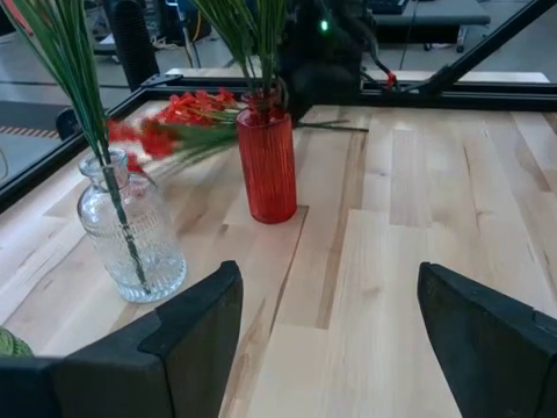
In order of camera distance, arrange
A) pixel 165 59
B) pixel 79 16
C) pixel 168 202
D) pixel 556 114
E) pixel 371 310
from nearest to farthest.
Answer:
pixel 79 16, pixel 371 310, pixel 168 202, pixel 556 114, pixel 165 59

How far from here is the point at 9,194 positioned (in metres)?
0.472

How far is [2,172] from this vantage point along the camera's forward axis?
7.768ft

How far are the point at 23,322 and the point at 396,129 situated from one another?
0.495 m

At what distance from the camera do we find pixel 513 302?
3.00 inches

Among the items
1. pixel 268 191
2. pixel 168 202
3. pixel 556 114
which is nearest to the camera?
pixel 268 191

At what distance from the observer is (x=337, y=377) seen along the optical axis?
0.261 meters

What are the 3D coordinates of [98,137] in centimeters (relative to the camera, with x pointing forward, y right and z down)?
(27.4, -12.8, -5.1)

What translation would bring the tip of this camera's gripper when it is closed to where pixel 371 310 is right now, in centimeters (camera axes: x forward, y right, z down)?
(19.3, 6.0, 6.3)

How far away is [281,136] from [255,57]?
0.072m

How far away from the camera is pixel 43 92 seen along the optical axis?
344.0 cm

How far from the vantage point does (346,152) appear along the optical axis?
0.506m

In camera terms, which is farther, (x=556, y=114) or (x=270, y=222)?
(x=556, y=114)

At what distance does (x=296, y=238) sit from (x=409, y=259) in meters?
0.110

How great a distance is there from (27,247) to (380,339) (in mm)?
367

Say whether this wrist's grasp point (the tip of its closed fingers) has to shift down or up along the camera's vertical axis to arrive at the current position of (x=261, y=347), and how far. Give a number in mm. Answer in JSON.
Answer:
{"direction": "down", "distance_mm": 85}

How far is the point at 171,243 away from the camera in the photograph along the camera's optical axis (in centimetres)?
33.3

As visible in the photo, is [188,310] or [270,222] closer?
[188,310]

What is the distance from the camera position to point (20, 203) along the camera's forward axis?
47.2cm

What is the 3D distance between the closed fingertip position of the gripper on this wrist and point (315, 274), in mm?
234

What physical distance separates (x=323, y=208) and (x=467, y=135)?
0.260 metres

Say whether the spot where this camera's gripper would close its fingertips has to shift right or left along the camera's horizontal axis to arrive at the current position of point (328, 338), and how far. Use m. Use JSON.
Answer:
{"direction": "right", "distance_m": 0.023}

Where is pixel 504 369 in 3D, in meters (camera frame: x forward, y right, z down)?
(0.067, 0.042, 0.030)

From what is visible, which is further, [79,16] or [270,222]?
[270,222]

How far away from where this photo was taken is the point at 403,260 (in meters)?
0.342

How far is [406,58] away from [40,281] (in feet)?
2.707

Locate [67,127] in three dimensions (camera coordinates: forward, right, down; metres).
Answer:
(0.609, -0.332, -0.129)
